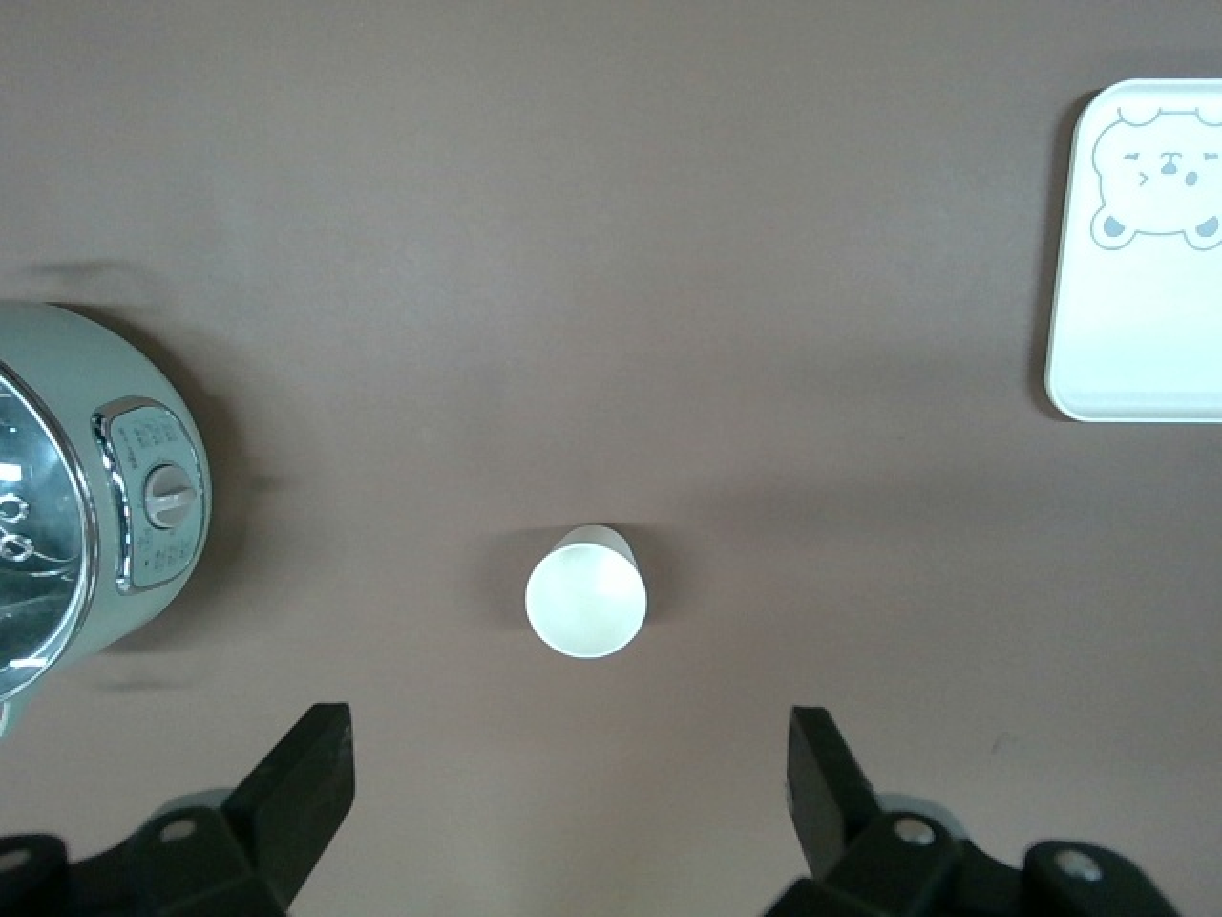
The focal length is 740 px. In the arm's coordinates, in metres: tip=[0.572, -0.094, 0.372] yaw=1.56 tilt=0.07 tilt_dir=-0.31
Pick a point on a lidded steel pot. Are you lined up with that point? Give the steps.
Lidded steel pot: pixel (75, 499)
Spot straight below the gripper: (614, 469)
Gap right in the image ≈ -0.301 m
Gap up in the image ≈ 0.010 m (as if seen from straight overhead; perspective puts the point's pixel below the landing spot)
Image right, in the arm's axes = (cos(yaw), sin(yaw)) = (cos(1.56), sin(1.56)) = (0.011, 1.000)
Image up, in the arm's axes = (-sin(yaw), cos(yaw)) = (-1.000, 0.011)
Move = gap right × image right + gap up × image up = -0.301 × (0.011, 1.000) + 0.010 × (-1.000, 0.011) = (-0.013, -0.301) m
Goal = tip + move = (0.572, -0.094) + (-0.013, -0.301) = (0.559, -0.395) m
Distance to move = √((-0.013)² + (-0.301)²) = 0.301 m
Lined up (within 0.02 m)? 0.301 ≥ 0.02, so no
